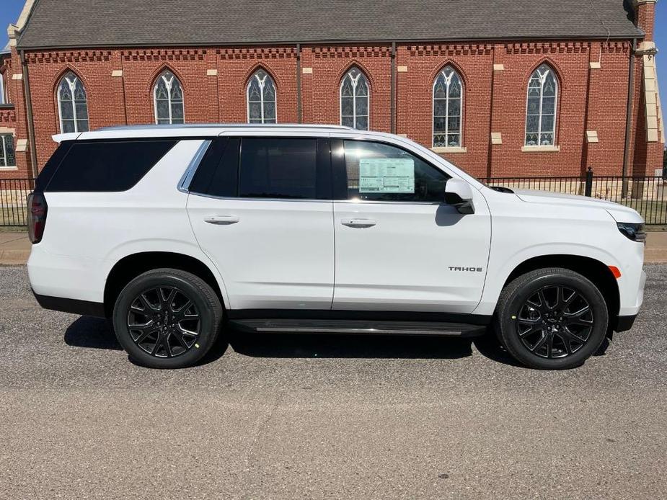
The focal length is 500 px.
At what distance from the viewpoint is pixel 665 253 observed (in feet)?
30.3

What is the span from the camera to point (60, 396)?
3.73 meters

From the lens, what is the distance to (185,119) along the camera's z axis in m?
23.4

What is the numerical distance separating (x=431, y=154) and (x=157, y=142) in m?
2.31

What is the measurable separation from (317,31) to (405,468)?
22693 mm

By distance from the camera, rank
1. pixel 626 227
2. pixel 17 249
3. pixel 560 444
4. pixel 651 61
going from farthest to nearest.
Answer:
pixel 651 61, pixel 17 249, pixel 626 227, pixel 560 444

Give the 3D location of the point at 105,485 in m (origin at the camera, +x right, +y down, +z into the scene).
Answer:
(-1.20, 1.24, 2.65)

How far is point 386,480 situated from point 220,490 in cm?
87

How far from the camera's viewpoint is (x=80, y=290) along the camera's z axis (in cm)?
423

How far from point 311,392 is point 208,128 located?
235 centimetres

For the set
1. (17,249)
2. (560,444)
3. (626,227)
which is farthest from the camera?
(17,249)

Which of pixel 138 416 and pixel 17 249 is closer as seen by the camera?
pixel 138 416

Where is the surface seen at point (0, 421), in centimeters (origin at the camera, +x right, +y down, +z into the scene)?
(-222, 114, 333)

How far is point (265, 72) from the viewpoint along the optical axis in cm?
2277

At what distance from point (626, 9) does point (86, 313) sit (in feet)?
87.6

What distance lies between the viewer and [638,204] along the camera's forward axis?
66.9ft

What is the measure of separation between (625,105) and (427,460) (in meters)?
24.1

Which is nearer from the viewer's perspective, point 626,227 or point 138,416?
point 138,416

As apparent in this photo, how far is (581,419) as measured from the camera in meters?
3.33

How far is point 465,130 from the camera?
2262 centimetres

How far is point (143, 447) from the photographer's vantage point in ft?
9.91

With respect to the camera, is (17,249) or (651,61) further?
(651,61)

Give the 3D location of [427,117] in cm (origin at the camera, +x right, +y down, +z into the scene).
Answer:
(424, -598, 2262)
